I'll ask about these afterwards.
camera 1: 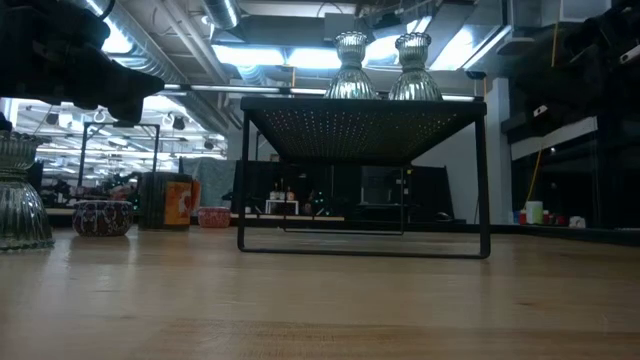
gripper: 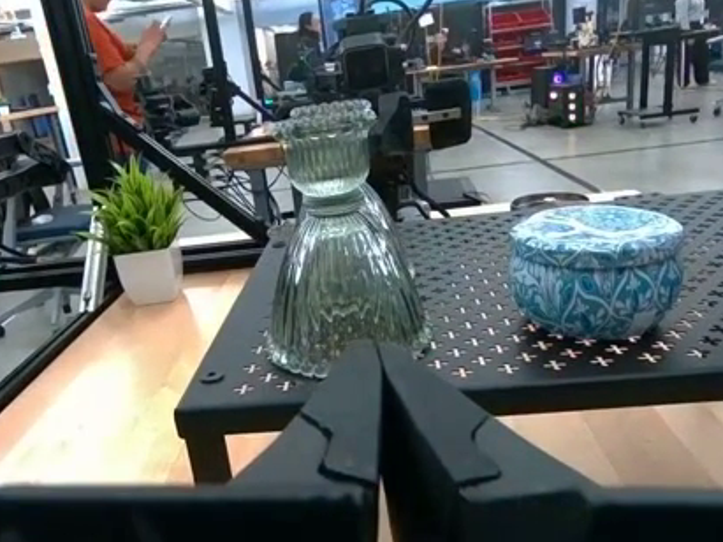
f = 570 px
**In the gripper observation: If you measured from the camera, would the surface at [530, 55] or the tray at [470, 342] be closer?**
The tray at [470, 342].

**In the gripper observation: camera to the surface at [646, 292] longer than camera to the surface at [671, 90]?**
No.

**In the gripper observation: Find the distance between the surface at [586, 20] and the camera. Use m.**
3.78 metres.

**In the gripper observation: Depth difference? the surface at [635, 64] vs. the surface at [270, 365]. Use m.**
3.63 metres.

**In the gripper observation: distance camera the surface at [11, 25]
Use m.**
3.56 metres.

